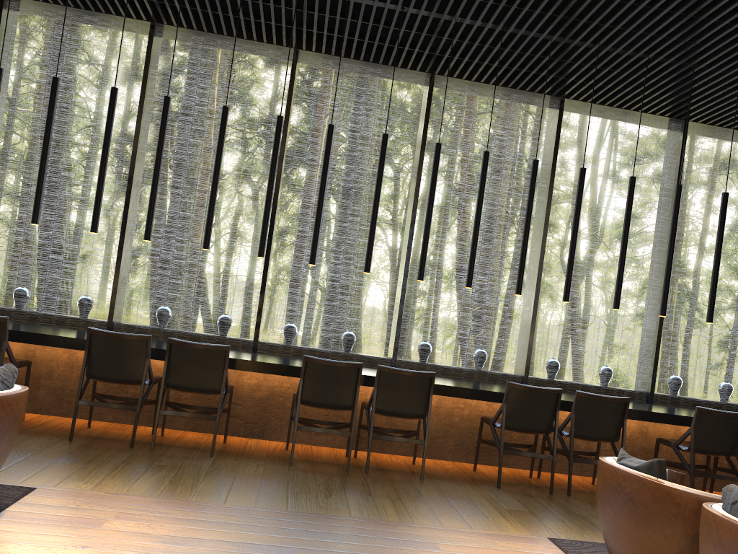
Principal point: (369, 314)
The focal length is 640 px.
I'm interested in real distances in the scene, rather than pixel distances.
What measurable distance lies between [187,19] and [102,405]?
4229mm

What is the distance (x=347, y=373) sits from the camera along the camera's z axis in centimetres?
488

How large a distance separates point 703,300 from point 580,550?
4.86 metres

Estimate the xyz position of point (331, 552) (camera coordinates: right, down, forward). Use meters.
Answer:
(-0.18, 1.15, 3.09)

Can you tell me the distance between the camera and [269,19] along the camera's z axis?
21.0ft

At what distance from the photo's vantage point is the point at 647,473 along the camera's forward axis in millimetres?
2993

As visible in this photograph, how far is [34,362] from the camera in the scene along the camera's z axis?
211 inches

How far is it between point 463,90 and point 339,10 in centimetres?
184

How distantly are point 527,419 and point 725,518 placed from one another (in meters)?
2.81

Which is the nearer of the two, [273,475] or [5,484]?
[5,484]

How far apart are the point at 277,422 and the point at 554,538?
2.64 m

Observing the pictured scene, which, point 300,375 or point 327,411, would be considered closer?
point 300,375

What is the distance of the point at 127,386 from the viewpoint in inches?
214

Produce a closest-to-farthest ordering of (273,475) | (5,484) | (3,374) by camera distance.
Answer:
(3,374) < (5,484) < (273,475)

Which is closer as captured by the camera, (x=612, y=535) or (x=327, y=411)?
(x=612, y=535)

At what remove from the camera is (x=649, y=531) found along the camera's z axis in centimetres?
290

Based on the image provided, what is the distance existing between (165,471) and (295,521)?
44.4 inches

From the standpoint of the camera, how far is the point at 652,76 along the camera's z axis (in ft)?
21.0

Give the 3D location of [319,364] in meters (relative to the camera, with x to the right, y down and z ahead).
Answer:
(-0.37, 0.38, 4.84)

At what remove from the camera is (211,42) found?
6.92 m

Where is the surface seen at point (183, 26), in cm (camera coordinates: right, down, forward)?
(-194, -301, 666)

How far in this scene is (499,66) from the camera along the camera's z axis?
21.9 ft

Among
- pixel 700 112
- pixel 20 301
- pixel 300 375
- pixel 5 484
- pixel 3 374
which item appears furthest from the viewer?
pixel 700 112
